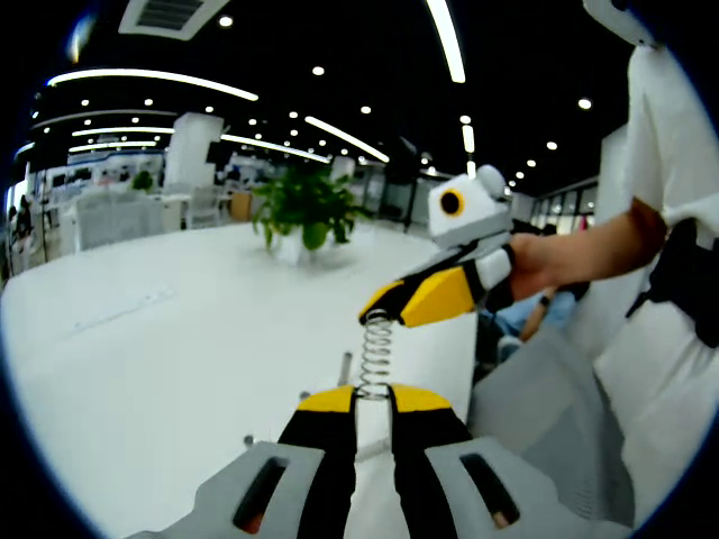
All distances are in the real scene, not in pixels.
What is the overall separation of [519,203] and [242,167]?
7283mm

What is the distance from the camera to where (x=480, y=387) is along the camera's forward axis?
0.319m

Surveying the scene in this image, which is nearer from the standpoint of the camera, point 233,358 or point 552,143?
point 233,358

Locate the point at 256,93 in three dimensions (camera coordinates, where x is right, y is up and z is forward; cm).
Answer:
(-204.6, 336.2, 311.1)

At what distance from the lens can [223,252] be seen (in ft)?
2.292

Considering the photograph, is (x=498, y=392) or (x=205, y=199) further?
(x=205, y=199)

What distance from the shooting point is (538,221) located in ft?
15.664

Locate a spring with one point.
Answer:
[376,354]

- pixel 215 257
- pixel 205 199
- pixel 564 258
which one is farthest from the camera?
pixel 205 199

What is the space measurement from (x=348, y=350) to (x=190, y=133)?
5.987 metres

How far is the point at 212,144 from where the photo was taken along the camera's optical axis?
259.8cm

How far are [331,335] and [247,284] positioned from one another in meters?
0.263

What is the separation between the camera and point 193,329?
318 mm

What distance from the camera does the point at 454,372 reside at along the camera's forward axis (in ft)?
1.193

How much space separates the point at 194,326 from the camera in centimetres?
32.8

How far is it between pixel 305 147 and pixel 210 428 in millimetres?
6652

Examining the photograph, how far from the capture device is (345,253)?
94.9 cm

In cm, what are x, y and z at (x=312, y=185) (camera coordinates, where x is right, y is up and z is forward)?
(-15.4, 25.3, 63.2)
